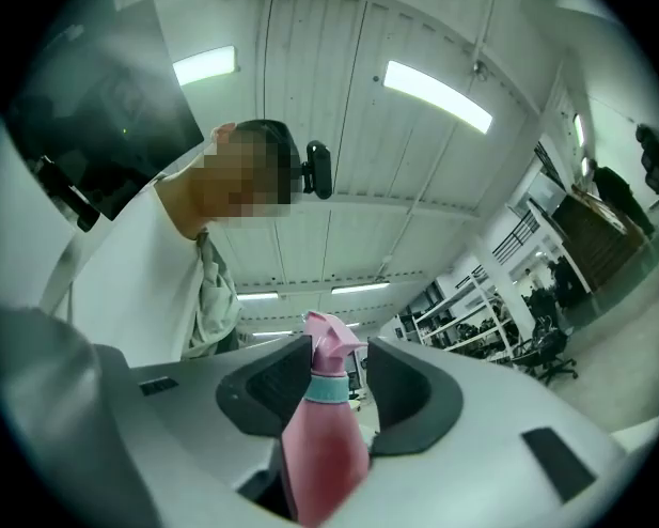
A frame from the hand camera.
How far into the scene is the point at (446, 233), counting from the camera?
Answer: About 272 centimetres
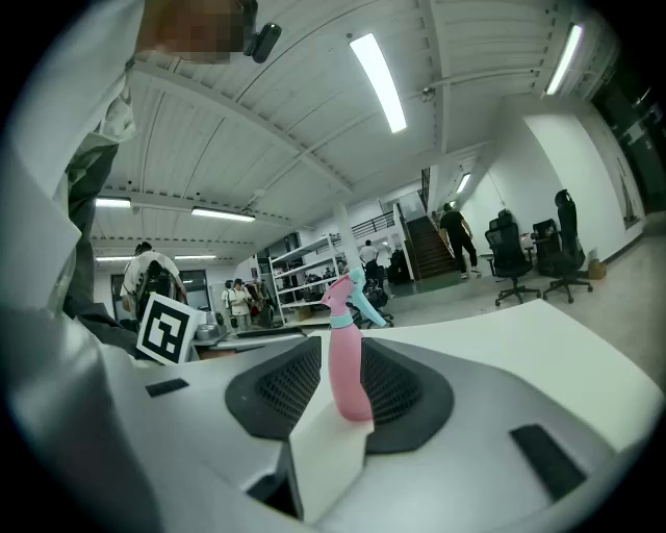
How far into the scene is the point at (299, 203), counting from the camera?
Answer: About 357 centimetres
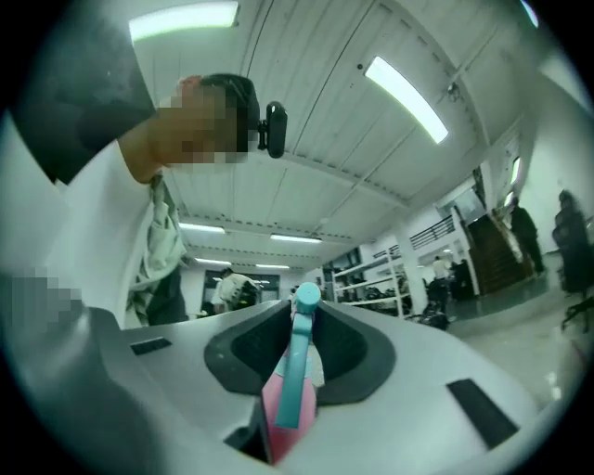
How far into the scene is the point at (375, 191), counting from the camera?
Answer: About 221 centimetres
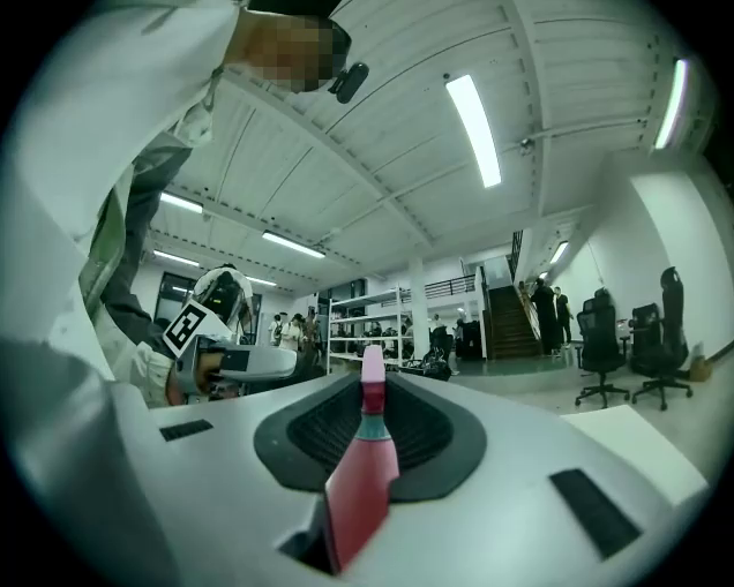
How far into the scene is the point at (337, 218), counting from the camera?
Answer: About 280 centimetres
